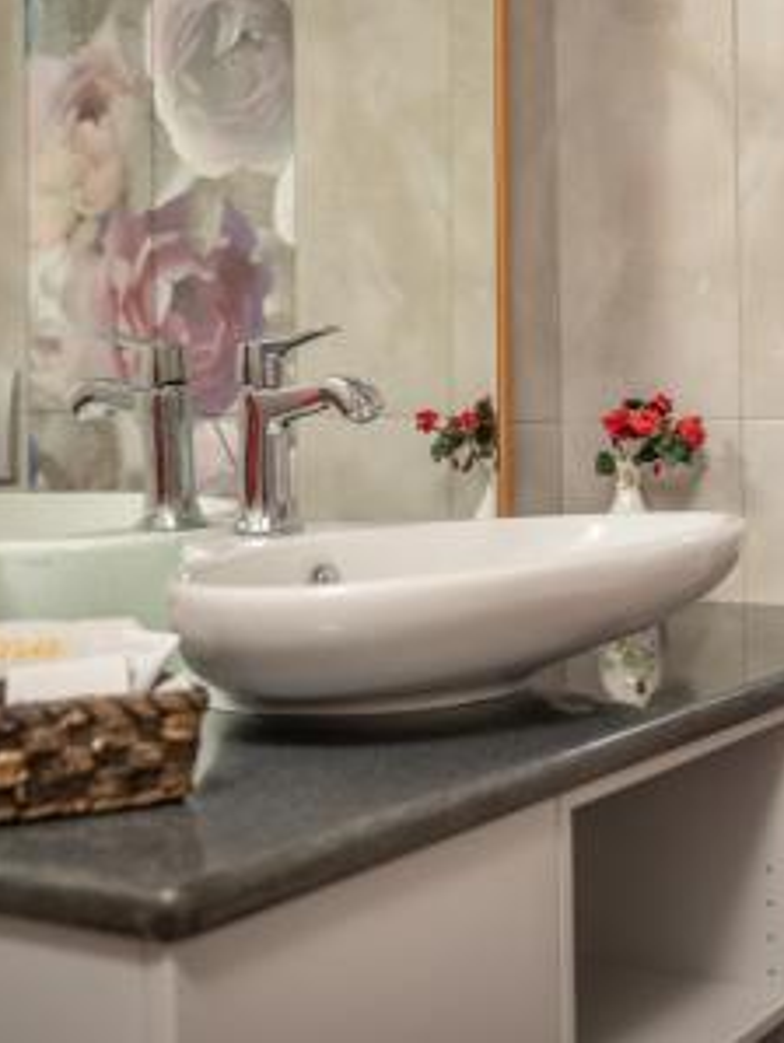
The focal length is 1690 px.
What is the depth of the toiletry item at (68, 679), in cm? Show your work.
Edges: (5, 686), (130, 672)
Real size ≈ 8.7 cm
Size in pixels = √((130 - 5)² + (686 - 672)²) = 126 px
Distance = focal length · real size / size in pixels = 1690 · 8.7 / 126 = 116.7 cm
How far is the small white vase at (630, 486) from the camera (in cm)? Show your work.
Edges: (628, 459), (628, 513)
Real size ≈ 6.8 cm
Size in pixels = 513 - 459 = 54 px
Distance = focal length · real size / size in pixels = 1690 · 6.8 / 54 = 212.8 cm
